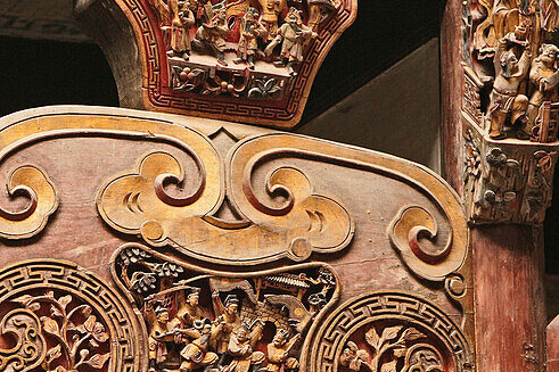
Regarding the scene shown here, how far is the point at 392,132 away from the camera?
48.7ft

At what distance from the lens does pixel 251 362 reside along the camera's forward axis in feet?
37.7

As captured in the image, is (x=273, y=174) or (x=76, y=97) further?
(x=76, y=97)

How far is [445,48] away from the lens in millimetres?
12639

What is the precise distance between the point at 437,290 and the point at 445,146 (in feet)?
2.11

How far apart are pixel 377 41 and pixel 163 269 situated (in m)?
3.30

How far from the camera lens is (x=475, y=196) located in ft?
40.1

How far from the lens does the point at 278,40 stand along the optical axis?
39.2 ft

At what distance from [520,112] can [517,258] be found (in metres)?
0.47

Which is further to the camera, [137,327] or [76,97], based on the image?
[76,97]

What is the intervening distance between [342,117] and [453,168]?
10.0ft

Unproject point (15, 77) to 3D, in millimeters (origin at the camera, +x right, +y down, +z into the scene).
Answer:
(-1078, -442, 16101)

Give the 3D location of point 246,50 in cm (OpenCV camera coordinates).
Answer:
(-10, -41, 1186)

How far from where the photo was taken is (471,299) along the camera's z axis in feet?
39.9

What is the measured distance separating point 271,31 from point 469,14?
2.44 feet

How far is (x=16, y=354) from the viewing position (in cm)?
1100

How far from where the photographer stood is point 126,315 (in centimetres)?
1127

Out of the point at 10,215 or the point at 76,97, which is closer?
the point at 10,215

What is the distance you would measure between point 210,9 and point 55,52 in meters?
4.37

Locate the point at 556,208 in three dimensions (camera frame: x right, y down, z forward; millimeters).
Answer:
(1148, 95, 16393)

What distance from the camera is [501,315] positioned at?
1211 centimetres
